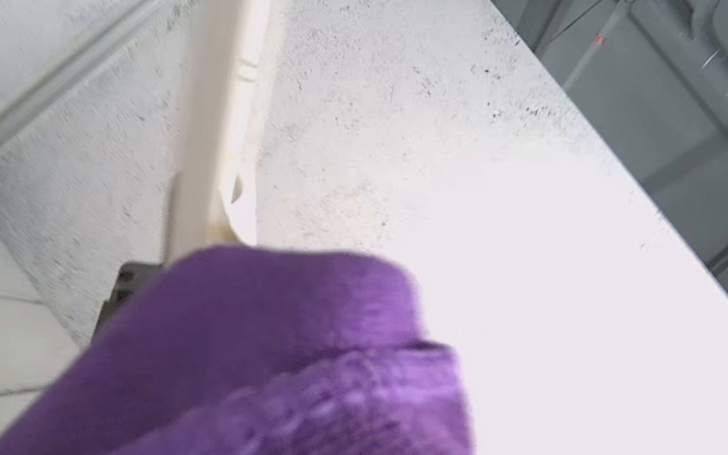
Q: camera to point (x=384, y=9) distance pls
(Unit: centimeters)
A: Approximately 83.8 centimeters
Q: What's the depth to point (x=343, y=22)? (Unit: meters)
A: Approximately 0.834 meters
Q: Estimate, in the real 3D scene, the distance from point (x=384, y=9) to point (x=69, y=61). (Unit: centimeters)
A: Approximately 41.9 centimeters
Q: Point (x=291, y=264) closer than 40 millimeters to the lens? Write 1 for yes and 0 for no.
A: 0
